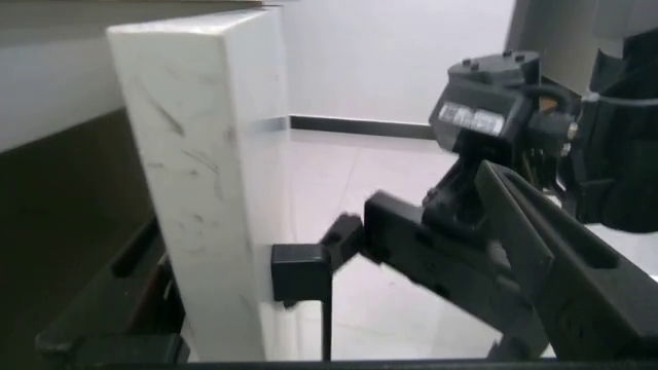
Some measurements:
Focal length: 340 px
1. Please tell me the depth of point (491,169) as seen from the camera. Give it in centimeters. Number only.
11.3
